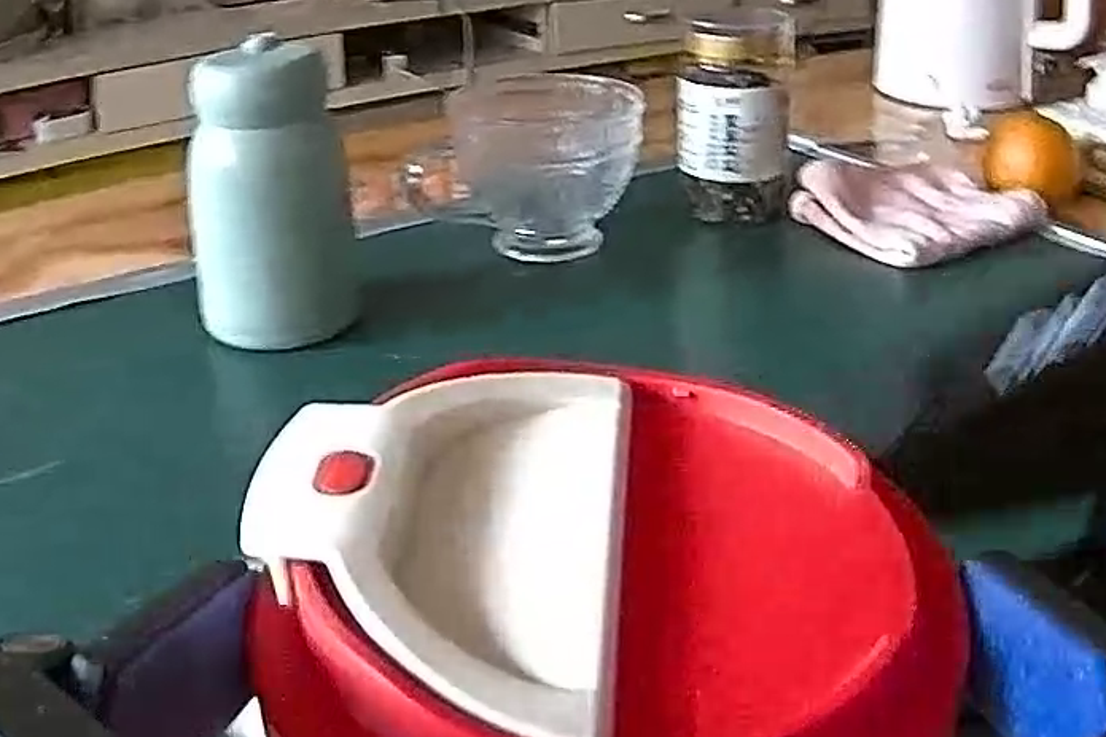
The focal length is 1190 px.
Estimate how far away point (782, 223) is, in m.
0.68
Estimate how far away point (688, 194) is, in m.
0.69
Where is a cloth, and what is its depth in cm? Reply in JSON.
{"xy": [920, 215], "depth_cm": 65.5}
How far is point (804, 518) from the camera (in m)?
0.14
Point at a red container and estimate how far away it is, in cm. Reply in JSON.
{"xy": [788, 604], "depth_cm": 12.8}
